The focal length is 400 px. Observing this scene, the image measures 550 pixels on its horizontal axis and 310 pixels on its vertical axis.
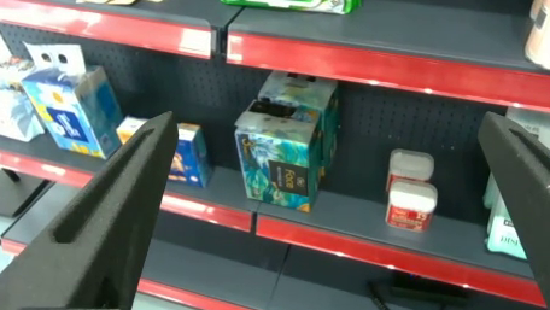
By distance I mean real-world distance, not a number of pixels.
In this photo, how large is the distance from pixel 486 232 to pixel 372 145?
0.960 ft

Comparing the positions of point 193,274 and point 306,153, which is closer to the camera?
point 306,153

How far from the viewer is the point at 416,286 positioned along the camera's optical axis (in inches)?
39.13

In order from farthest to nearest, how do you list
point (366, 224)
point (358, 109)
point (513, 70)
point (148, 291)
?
point (148, 291) > point (358, 109) > point (366, 224) > point (513, 70)

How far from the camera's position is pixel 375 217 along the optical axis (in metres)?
0.760

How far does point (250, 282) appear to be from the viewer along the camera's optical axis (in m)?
1.031

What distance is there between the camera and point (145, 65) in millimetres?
973

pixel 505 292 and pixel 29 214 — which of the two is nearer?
pixel 505 292

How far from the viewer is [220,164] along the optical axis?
878 mm

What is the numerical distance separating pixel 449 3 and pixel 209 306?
869 mm

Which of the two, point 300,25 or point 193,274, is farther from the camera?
point 193,274

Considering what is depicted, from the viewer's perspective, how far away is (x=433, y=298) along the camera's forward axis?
38.38 inches

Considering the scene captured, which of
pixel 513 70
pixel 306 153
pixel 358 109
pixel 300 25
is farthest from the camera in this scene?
pixel 358 109

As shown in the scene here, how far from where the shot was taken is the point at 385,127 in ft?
2.866

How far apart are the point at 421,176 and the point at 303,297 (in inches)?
18.19

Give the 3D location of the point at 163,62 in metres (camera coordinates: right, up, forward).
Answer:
(-0.259, 0.219, 0.947)

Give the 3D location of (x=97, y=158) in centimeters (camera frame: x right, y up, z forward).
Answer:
(-37.8, -0.7, 87.9)

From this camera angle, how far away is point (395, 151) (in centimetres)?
78.1

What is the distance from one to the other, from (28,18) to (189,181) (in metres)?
0.388

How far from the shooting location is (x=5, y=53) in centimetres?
126.6

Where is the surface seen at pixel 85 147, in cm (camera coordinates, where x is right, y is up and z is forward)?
(-40.0, 1.6, 87.1)

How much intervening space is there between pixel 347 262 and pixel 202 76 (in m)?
0.616

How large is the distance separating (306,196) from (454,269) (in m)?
0.291
